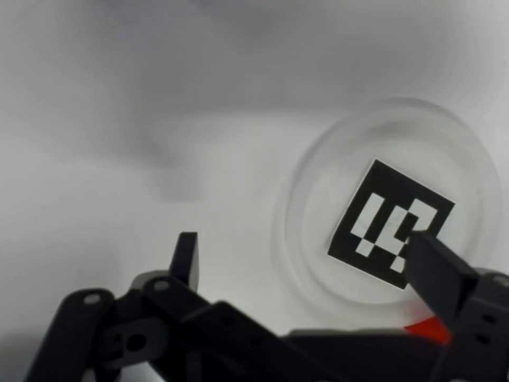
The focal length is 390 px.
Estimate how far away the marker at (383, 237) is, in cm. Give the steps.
True span ≈ 5.6 cm
Opposite edges: (364, 272), (415, 181)
Span in pixels = √((415 − 364)² + (272 − 181)²) = 104 px
Depth = focal length × true span / span in pixels = 390 × 5.6 / 104 = 21.0 cm
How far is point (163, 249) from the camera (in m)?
0.195
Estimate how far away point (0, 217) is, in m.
0.179
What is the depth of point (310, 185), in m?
0.199
